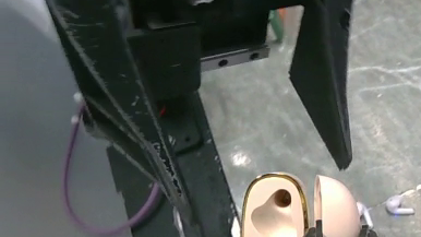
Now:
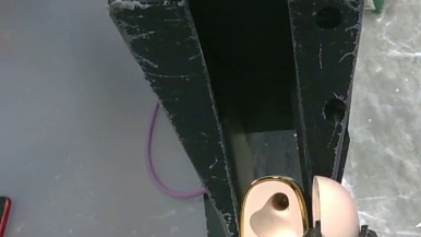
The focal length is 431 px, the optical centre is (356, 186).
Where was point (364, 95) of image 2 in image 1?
[276, 115]
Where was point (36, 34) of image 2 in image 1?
out of view
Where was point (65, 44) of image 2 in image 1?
out of view
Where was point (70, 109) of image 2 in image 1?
out of view
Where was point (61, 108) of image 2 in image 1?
out of view
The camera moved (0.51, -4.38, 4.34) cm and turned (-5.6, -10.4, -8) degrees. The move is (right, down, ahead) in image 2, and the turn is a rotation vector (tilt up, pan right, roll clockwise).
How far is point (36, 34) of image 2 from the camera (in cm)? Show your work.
In image 1: out of view, so can't triangulate
Estimated depth ≈ 62.1 cm
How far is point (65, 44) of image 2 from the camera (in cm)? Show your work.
In image 1: out of view, so can't triangulate
Estimated depth ≈ 60.1 cm
